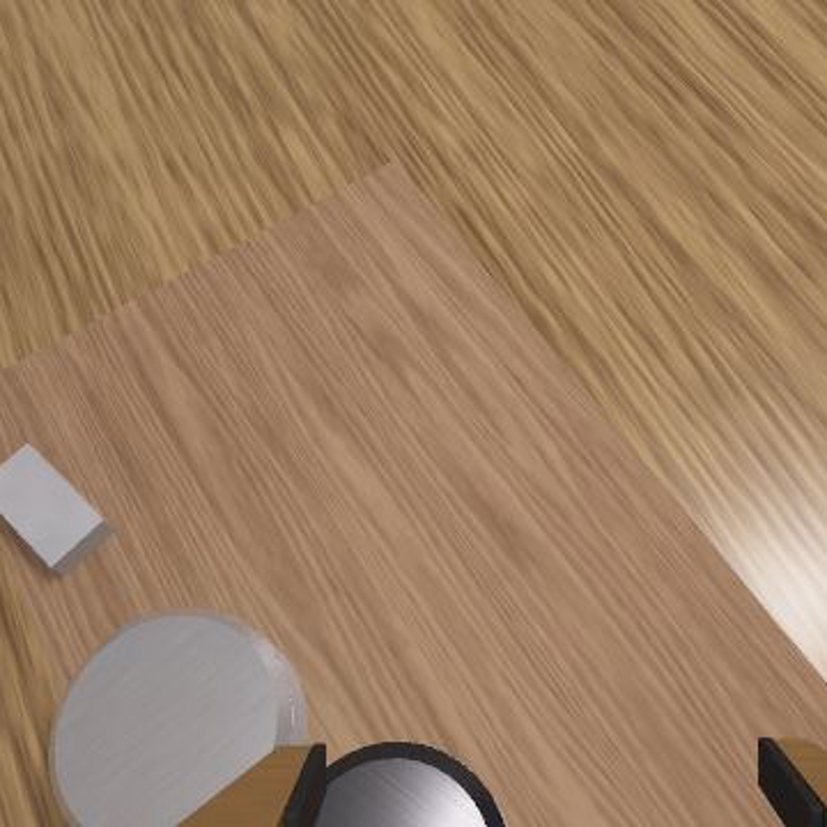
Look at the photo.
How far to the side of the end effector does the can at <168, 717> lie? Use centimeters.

left by 11.8 cm

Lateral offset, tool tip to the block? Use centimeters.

left by 18.9 cm

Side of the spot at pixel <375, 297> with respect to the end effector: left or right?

left

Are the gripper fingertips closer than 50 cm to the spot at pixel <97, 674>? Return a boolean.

true

